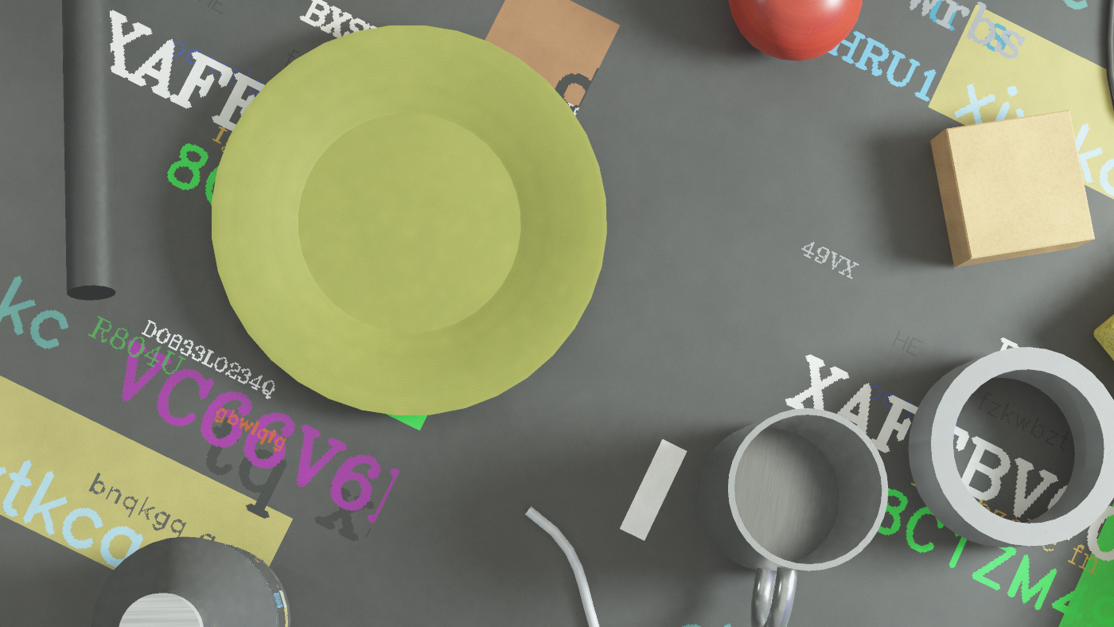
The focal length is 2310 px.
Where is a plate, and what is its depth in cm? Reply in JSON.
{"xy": [409, 220], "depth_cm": 117.2}
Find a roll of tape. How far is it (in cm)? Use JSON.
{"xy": [1082, 419], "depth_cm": 116.8}
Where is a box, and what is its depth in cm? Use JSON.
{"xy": [1011, 188], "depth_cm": 116.9}
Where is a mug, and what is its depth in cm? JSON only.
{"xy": [792, 501], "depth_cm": 117.2}
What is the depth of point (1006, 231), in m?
1.167
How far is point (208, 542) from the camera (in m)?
0.964
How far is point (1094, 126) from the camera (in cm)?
121.2
